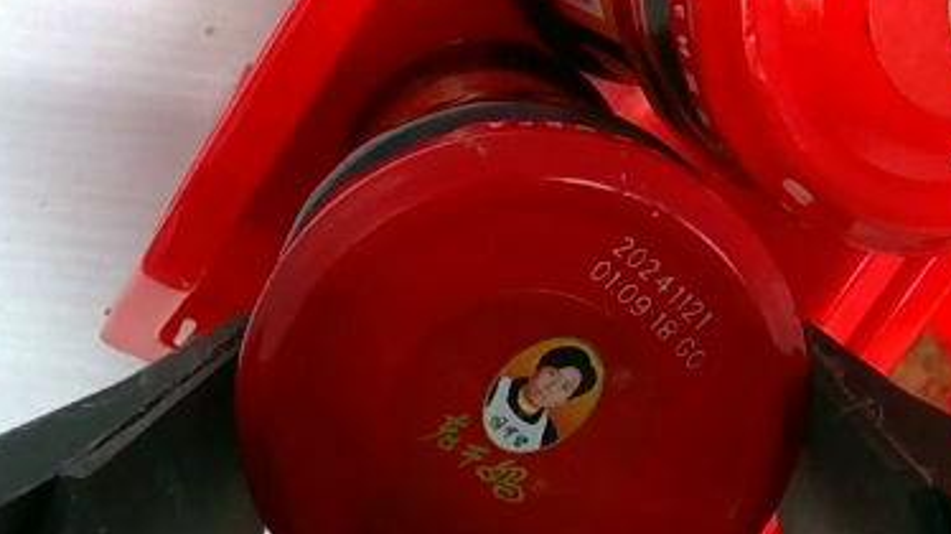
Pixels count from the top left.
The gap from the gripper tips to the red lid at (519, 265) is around 0.04 meters.
